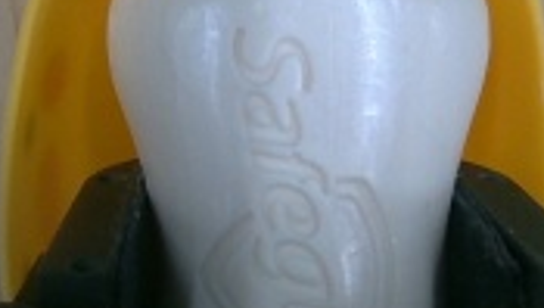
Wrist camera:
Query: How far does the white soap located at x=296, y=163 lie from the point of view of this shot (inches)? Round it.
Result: 3
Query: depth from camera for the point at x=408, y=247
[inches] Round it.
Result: 3
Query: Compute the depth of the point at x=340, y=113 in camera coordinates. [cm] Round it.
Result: 7
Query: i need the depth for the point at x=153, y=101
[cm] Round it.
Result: 7
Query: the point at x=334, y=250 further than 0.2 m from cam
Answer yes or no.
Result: No.
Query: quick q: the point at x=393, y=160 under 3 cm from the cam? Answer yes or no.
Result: No.
